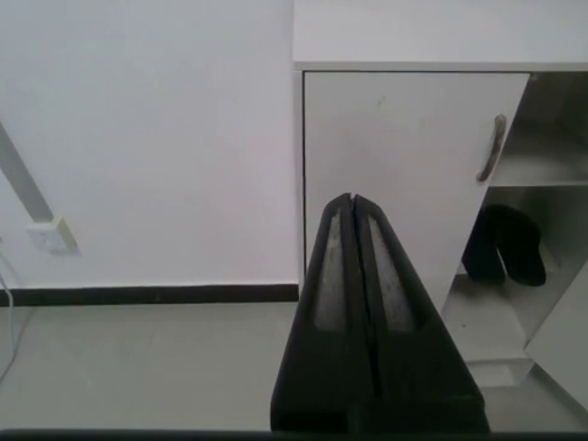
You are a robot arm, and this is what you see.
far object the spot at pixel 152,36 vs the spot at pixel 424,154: spot at pixel 152,36
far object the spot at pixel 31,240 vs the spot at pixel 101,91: spot at pixel 31,240
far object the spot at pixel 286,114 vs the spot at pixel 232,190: spot at pixel 232,190
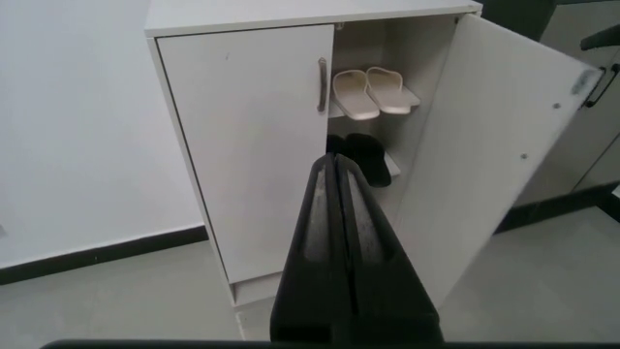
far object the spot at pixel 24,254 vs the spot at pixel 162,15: spot at pixel 24,254
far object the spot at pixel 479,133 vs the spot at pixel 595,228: spot at pixel 595,228
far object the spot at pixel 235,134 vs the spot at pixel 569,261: spot at pixel 569,261
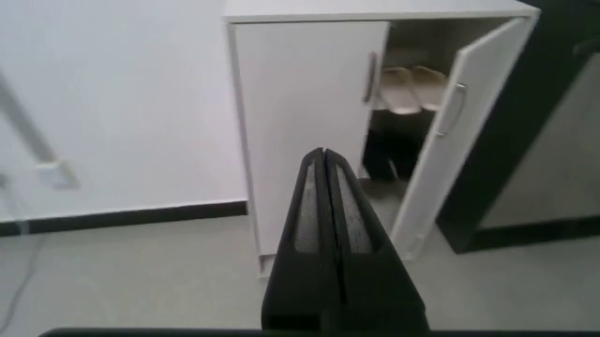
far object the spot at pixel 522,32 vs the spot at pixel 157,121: spot at pixel 157,121
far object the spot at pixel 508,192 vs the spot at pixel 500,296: spot at pixel 500,296
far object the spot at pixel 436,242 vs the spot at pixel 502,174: spot at pixel 436,242
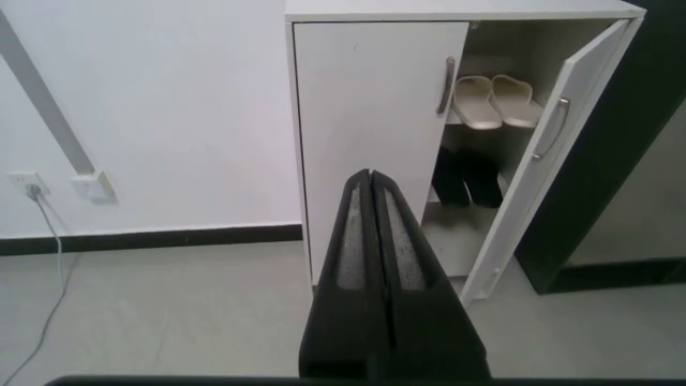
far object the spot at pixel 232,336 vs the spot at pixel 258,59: spot at pixel 232,336
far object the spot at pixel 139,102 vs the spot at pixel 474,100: spot at pixel 139,102
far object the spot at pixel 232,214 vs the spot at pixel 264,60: spot at pixel 232,214
